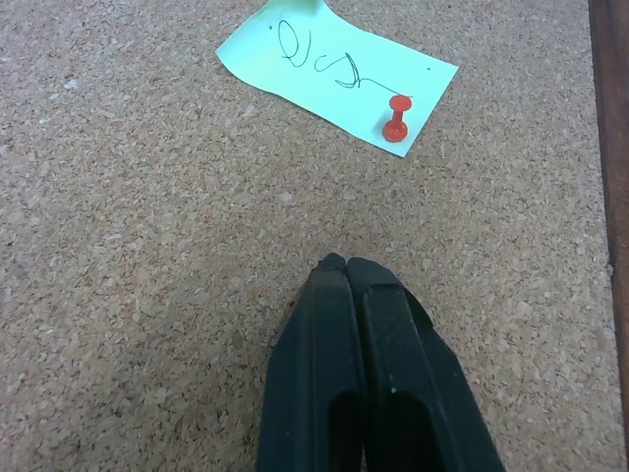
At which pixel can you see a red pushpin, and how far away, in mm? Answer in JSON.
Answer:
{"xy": [397, 118], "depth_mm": 122}

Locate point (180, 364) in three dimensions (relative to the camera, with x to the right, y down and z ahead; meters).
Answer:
(-0.032, 0.030, 0.093)

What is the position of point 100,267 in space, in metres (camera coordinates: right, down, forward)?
(-0.057, 0.008, 0.102)

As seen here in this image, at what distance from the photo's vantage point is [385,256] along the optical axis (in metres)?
0.11

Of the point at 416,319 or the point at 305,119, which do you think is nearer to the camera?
the point at 416,319

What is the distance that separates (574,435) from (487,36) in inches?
5.73

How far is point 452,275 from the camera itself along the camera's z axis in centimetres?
10.8

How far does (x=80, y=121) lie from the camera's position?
4.85 inches

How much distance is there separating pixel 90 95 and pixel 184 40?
0.131 feet

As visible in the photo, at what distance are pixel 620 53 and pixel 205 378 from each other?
0.20 metres

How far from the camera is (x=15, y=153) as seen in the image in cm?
11.6

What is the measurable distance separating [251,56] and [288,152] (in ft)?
0.15

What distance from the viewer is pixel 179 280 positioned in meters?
0.10

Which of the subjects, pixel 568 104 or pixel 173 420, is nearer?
pixel 173 420

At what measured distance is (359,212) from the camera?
11.5 centimetres

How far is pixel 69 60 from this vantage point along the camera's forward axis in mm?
135

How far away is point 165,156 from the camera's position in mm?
119

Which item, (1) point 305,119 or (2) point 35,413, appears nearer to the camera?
(2) point 35,413
